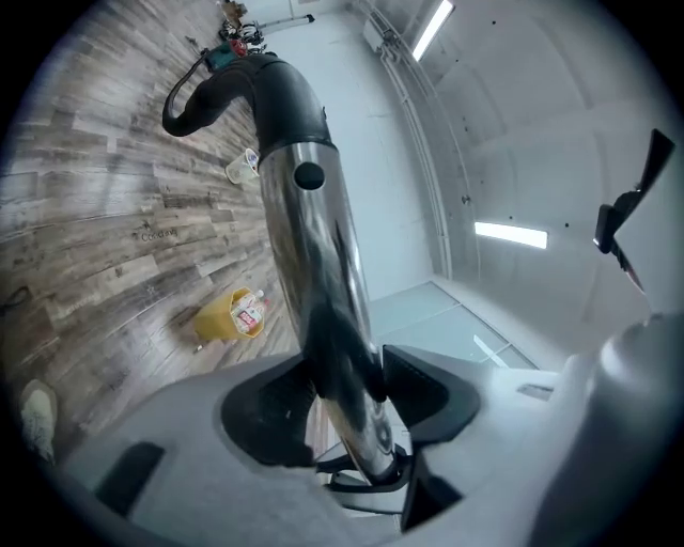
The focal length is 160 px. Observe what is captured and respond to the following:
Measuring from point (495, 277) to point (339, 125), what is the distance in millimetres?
4553

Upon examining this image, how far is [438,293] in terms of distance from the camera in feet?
10.124

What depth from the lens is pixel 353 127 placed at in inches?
105.44

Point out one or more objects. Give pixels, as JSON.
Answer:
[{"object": "chrome tube", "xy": [320, 279]}]

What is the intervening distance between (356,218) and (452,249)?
2334 millimetres

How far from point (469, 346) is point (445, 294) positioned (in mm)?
1368

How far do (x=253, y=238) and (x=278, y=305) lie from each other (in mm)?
662

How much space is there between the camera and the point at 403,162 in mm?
2977

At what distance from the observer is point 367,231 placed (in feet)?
11.059

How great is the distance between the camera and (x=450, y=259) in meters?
3.180

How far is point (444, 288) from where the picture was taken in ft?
10.203

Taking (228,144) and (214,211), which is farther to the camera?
(228,144)

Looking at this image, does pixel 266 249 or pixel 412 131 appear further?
pixel 412 131

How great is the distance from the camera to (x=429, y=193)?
2905 mm

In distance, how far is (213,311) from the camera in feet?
1.864

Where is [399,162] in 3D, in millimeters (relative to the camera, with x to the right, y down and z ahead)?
(1089, -2298, 2974)

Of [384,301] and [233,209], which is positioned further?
[384,301]

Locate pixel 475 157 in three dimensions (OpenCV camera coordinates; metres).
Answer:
(2.558, -2.289, 2.340)
